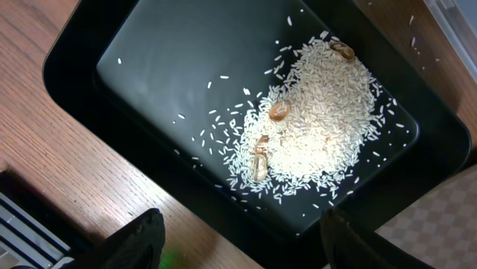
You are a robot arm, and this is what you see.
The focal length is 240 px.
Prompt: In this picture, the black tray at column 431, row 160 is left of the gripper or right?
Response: Right

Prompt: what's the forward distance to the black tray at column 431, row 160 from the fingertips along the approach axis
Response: 9.0 cm

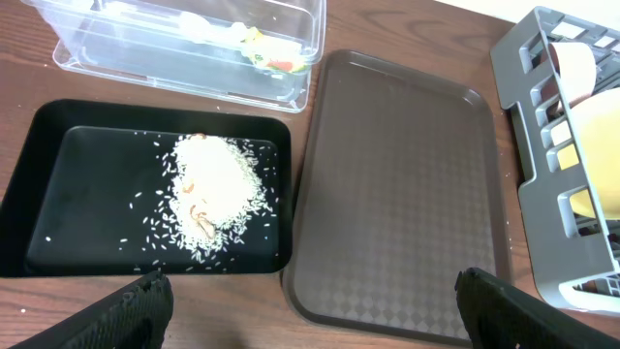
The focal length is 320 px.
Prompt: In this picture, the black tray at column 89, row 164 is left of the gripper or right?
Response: Left

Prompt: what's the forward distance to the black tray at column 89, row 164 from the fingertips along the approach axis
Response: 24.9 cm

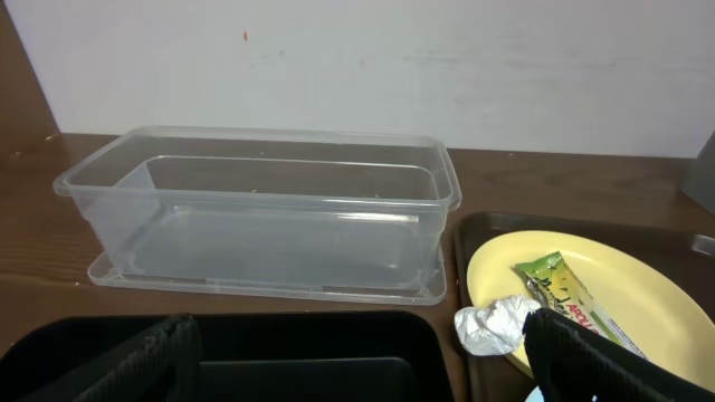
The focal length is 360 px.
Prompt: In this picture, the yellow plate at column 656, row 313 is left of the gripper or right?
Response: Right

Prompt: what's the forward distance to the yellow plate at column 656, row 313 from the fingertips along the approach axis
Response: 16.0 cm

